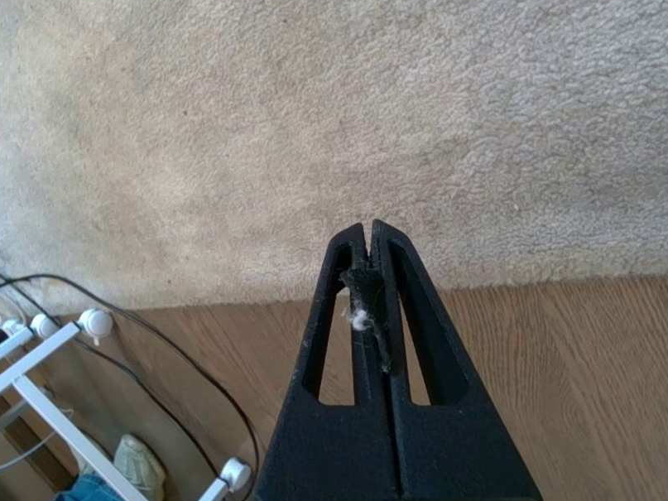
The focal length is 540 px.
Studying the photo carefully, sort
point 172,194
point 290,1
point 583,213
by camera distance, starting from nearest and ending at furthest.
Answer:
1. point 583,213
2. point 290,1
3. point 172,194

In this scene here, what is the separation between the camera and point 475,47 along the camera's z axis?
1.026 ft

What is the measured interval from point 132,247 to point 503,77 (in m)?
0.523

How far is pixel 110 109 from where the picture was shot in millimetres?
541

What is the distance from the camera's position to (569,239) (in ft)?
1.135

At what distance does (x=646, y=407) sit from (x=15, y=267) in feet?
3.291

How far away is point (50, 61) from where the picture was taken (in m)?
0.553

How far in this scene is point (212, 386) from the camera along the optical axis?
2.610ft

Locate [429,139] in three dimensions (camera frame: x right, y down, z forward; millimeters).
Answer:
(64, -74, 362)

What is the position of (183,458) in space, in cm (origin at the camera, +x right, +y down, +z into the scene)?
(-31.1, 43.0, 107.3)

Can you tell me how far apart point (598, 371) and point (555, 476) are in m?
0.151

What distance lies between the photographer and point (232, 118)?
453 mm

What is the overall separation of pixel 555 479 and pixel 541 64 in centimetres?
38.4

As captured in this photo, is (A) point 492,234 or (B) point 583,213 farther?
(A) point 492,234

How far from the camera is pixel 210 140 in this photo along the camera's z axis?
0.484 m

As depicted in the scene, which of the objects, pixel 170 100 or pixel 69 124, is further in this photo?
pixel 69 124

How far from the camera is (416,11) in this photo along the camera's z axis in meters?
0.319

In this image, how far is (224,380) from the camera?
764 mm

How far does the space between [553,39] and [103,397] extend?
115.0cm

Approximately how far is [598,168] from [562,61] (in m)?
0.065

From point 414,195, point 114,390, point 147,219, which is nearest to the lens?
point 414,195

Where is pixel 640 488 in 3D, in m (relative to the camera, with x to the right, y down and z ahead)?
(0.256, 0.200, 0.441)

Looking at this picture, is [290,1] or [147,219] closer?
[290,1]
